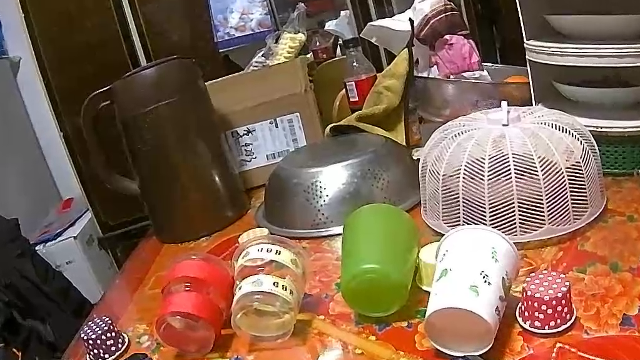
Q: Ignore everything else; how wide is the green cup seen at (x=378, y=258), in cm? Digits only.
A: 6
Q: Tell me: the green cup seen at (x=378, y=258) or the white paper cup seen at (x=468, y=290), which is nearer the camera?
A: white paper cup
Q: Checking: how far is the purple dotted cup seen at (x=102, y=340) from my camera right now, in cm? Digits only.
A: 42
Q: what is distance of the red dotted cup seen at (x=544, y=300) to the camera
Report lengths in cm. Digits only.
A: 30
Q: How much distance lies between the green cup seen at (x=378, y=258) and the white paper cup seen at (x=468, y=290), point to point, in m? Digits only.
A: 0.09
